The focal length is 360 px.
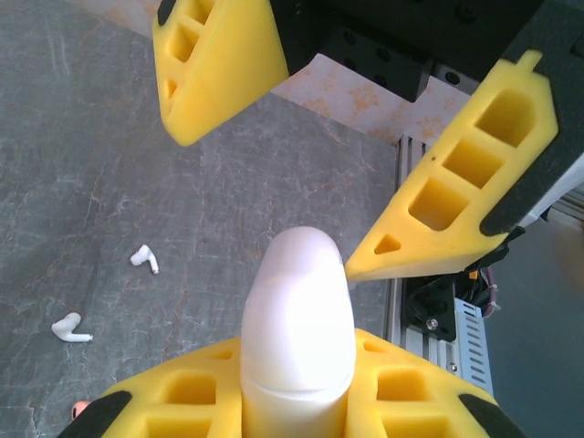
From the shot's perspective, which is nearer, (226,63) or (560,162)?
(560,162)

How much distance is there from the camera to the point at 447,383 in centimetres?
6.4

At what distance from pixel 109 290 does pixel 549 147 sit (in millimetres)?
362

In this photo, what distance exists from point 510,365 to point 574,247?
0.351 meters

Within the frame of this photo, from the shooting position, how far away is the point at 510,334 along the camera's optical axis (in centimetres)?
47.2

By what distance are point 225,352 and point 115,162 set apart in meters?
0.425

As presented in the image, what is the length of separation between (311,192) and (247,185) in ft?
0.310

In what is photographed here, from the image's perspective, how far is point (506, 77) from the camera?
78 mm

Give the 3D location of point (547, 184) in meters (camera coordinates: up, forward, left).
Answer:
(0.007, 0.074, -0.054)

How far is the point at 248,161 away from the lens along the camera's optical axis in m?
0.518

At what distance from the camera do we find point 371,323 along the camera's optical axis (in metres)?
0.415

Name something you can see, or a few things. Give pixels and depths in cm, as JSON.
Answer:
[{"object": "white charging case", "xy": [297, 319], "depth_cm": 6.0}]

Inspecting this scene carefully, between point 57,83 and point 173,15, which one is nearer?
point 173,15

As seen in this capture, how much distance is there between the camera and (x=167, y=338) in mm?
333

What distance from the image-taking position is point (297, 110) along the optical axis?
64.0 cm

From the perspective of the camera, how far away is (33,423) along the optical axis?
26.6cm

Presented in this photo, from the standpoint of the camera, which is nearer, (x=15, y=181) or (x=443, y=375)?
(x=443, y=375)

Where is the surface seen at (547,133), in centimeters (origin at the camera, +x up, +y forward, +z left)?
(1.8, 7.4, -5.5)
